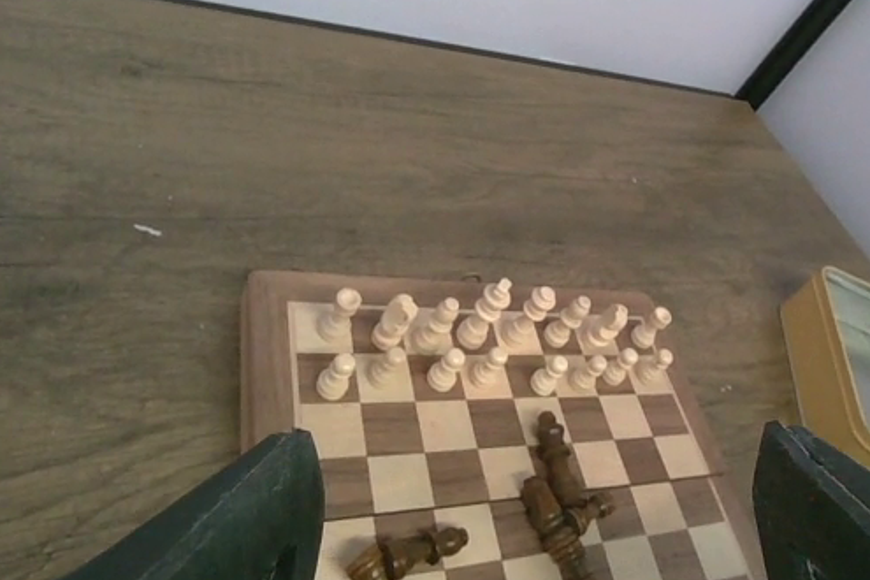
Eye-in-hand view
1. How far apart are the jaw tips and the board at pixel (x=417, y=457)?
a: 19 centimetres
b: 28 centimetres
b
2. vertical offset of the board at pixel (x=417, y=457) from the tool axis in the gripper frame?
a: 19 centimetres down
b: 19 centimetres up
a
